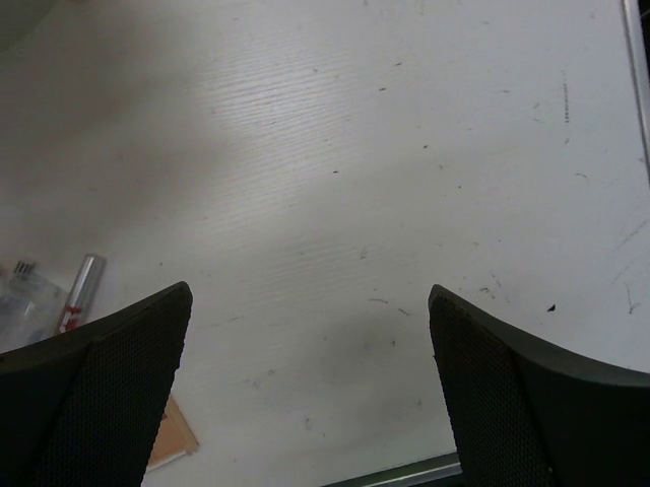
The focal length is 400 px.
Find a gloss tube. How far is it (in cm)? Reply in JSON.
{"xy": [79, 294], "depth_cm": 29.6}
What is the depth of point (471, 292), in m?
0.316
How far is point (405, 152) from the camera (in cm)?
30.3
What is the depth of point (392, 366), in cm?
32.0
